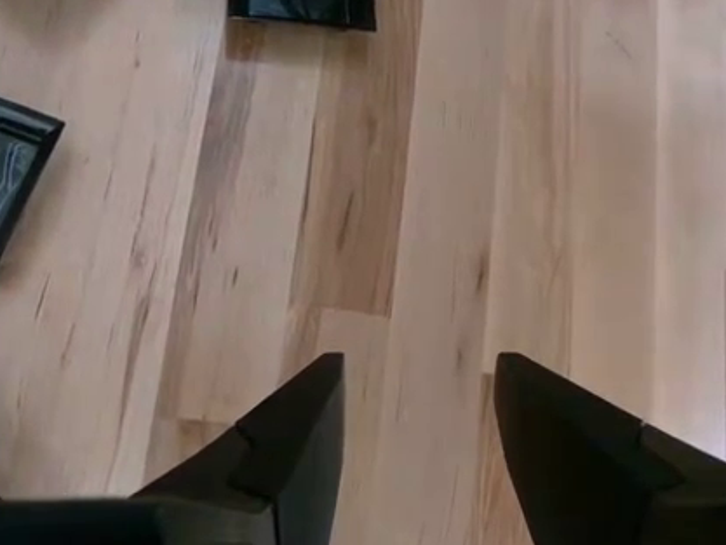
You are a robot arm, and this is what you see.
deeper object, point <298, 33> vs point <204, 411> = point <298, 33>
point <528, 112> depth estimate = 11 in
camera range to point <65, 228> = 8 in
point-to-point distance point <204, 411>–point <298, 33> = 7 in
